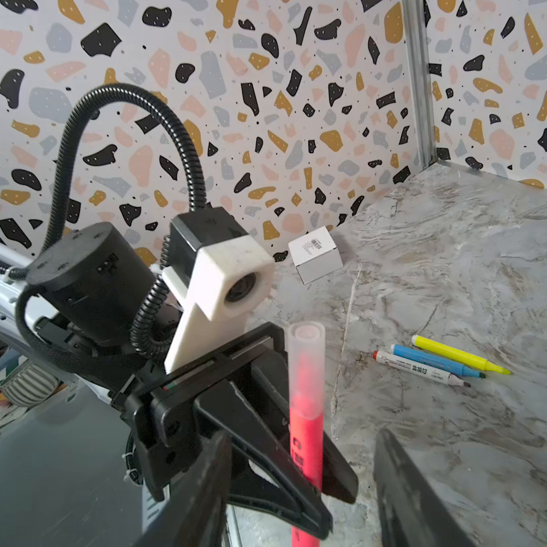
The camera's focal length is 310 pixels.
**Say which is more distant from the camera: the translucent pen cap at pixel (304, 333) or the light blue pen at pixel (405, 352).**
the light blue pen

**What would a ruler say the translucent pen cap at pixel (304, 333) is, lengthwise? A rough figure will do.**
4 centimetres

